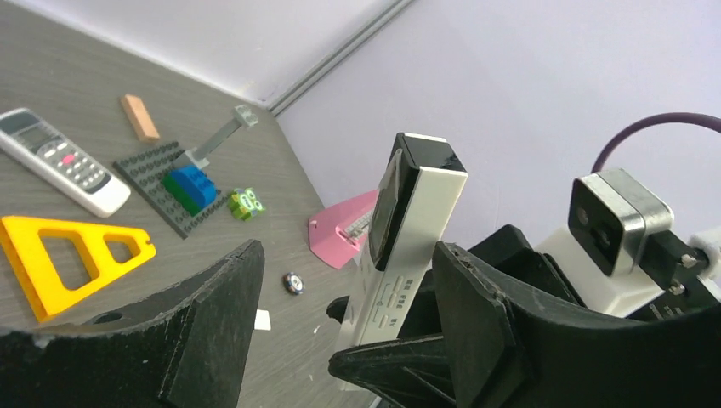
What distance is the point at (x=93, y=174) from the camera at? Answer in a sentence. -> The depth is 405 millimetres.
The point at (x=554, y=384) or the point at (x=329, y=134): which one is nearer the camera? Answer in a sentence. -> The nearer one is the point at (x=554, y=384).
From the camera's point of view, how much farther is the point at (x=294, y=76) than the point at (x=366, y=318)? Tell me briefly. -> 803 millimetres, approximately.
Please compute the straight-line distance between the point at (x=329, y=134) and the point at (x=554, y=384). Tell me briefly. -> Just about 943 millimetres.
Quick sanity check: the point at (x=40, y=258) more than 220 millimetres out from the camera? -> yes
